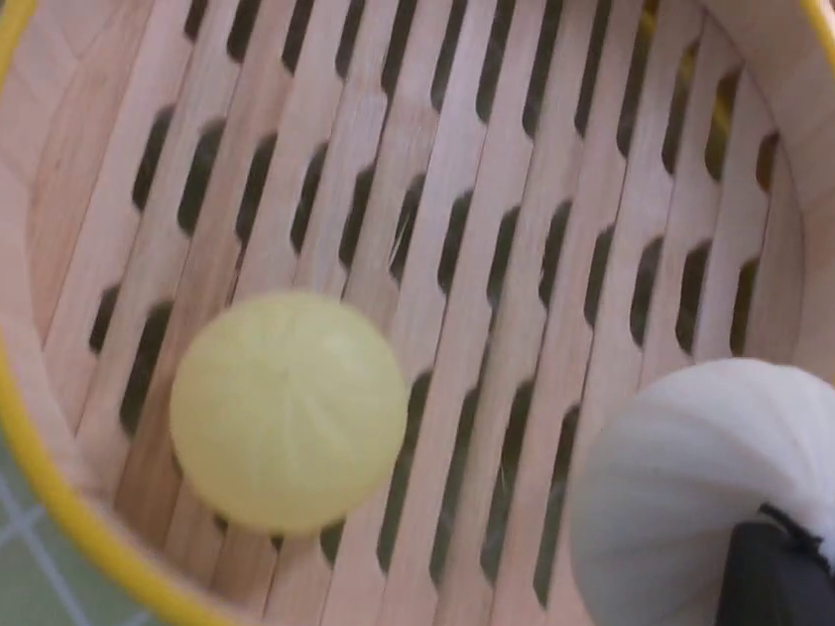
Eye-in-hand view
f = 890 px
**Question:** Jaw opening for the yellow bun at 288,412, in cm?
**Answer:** 5.7 centimetres

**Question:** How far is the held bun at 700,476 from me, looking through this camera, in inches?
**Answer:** 4.2 inches

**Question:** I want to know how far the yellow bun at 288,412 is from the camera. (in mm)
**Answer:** 201 millimetres

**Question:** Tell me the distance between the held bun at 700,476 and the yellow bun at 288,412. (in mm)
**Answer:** 115 millimetres

